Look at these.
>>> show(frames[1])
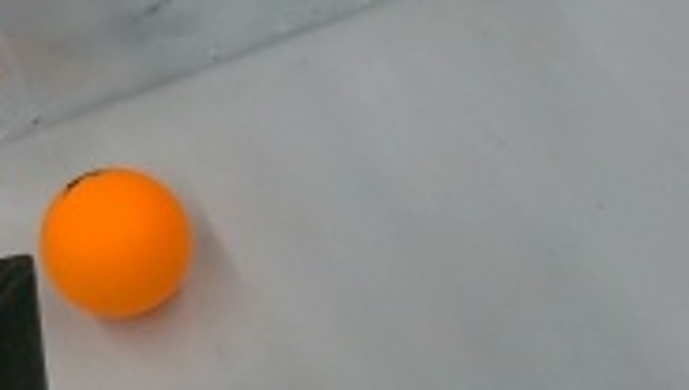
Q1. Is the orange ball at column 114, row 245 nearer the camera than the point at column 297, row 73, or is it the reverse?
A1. From the camera's viewpoint, the closer of the orange ball at column 114, row 245 and the point at column 297, row 73 is the orange ball at column 114, row 245.

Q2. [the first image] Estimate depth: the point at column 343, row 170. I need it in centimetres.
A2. In camera coordinates, the point at column 343, row 170 has a depth of 26.0 centimetres.

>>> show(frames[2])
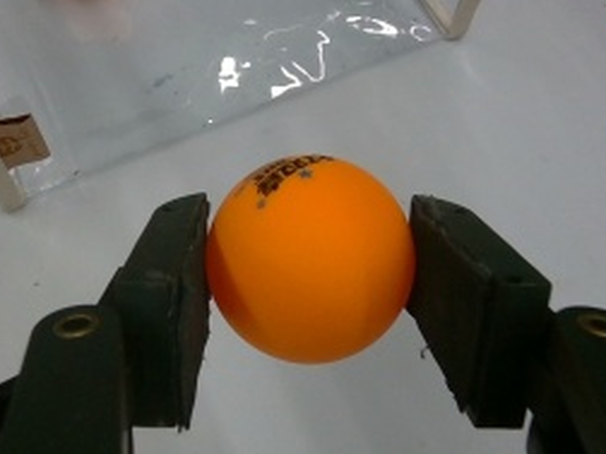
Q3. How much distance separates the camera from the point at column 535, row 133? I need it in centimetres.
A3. The camera is separated from the point at column 535, row 133 by 27.0 centimetres.

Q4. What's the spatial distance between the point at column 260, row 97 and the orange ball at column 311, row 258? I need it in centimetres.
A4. The Euclidean distance from the point at column 260, row 97 to the orange ball at column 311, row 258 measures 20.0 centimetres.

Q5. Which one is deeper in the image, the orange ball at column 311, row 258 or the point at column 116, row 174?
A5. Between the orange ball at column 311, row 258 and the point at column 116, row 174, the one that lies farther from the camera is the point at column 116, row 174.

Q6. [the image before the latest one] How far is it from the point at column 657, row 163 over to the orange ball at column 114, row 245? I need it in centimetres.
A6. The real-world distance between the point at column 657, row 163 and the orange ball at column 114, row 245 is approximately 17.3 centimetres.

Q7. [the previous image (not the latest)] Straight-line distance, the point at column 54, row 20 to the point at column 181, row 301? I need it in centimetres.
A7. Measured in 3D, the distance from the point at column 54, row 20 to the point at column 181, row 301 is 12.6 centimetres.

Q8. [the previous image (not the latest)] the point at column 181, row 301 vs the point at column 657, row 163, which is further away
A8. Between the point at column 181, row 301 and the point at column 657, row 163, the more distant from the lens is the point at column 657, row 163.

